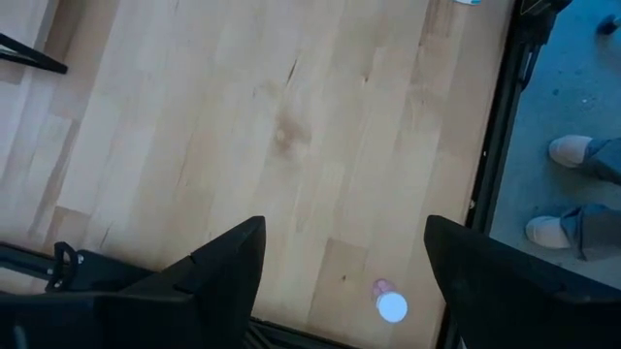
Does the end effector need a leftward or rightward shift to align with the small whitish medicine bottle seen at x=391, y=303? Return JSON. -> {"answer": "right"}
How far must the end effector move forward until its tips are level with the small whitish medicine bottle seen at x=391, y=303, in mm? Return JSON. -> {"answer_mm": 139}
